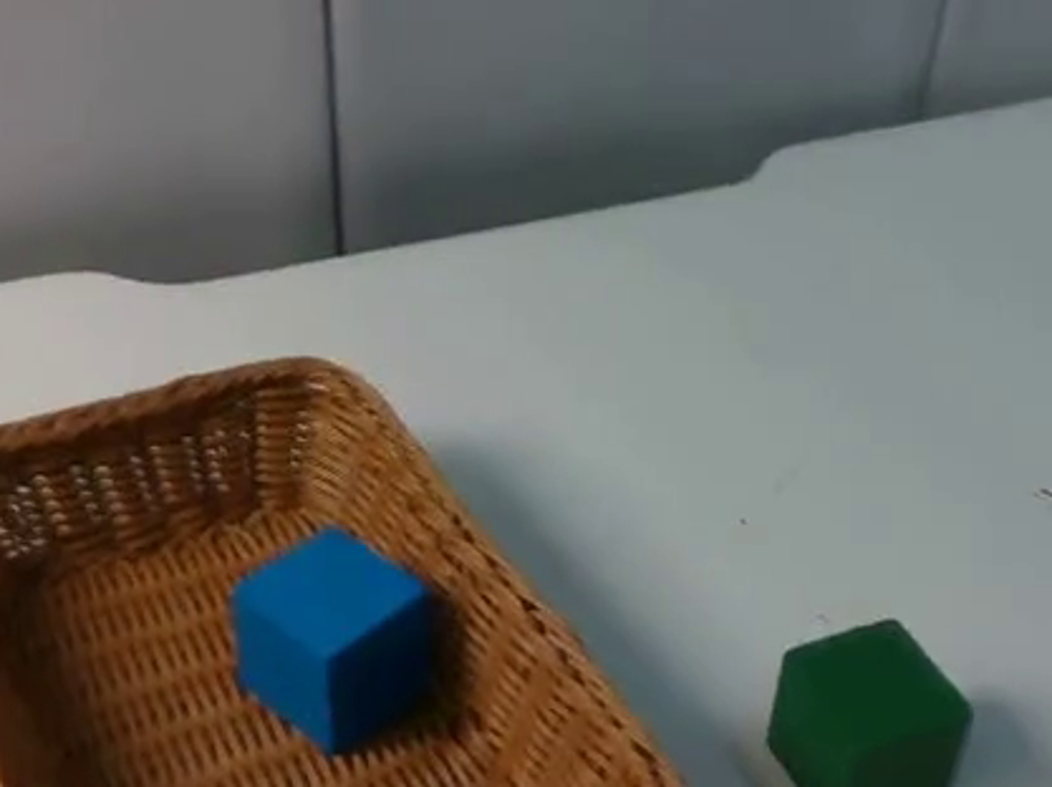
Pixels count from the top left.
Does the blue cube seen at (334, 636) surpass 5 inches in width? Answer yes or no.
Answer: no
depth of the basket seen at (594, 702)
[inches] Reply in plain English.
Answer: From the lens, the basket seen at (594, 702) is about 20.1 inches away.
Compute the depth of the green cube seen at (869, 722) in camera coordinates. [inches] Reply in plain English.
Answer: The depth of the green cube seen at (869, 722) is 21.0 inches.
